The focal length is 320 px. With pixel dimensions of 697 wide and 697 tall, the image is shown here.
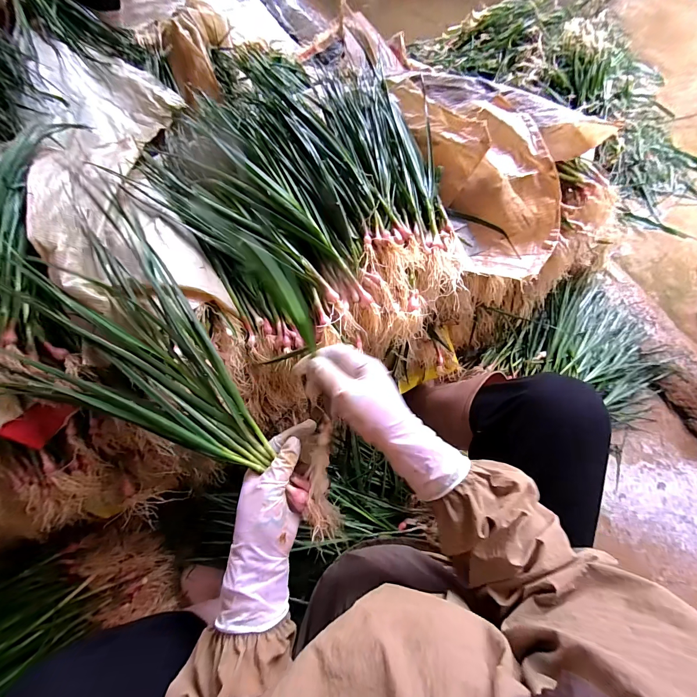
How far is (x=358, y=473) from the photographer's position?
0.637 meters

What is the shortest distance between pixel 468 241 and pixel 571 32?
1.364 m

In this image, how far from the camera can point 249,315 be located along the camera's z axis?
0.505m

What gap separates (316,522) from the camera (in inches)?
14.05

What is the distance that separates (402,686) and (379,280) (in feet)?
1.340

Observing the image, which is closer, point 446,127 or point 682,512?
point 446,127

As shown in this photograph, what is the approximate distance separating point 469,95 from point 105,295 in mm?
797

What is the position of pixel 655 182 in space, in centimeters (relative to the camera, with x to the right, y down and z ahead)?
(121.6, -65.8, 128.5)

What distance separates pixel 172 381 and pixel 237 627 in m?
0.254

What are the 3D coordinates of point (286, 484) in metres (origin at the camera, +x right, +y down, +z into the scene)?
(-0.067, 0.146, 0.349)

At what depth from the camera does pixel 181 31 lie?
826 mm

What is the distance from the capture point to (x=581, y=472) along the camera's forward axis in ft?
1.358

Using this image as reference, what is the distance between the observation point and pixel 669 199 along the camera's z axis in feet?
4.139

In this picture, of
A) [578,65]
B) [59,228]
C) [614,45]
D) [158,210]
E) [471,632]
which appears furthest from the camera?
[614,45]

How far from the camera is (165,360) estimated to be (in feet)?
1.266

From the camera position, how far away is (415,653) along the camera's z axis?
0.675 ft

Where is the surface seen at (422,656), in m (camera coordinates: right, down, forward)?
(0.046, 0.192, 0.203)

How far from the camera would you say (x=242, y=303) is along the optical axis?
0.505 meters

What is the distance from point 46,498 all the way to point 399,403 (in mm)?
496

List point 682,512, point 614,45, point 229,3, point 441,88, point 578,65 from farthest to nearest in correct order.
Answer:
point 229,3, point 614,45, point 578,65, point 682,512, point 441,88

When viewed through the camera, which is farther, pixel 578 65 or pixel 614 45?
pixel 614 45

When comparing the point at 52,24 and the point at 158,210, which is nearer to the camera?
the point at 158,210

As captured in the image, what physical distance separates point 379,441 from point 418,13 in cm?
270.0
